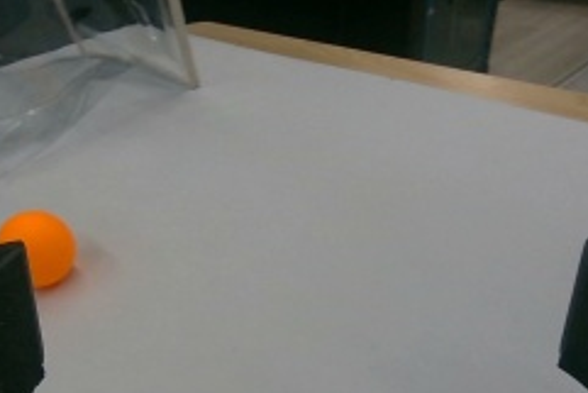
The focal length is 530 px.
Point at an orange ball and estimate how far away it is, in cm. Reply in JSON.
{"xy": [35, 225], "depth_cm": 26.6}
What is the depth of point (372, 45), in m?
1.746
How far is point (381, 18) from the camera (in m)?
1.704
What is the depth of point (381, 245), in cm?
28.6
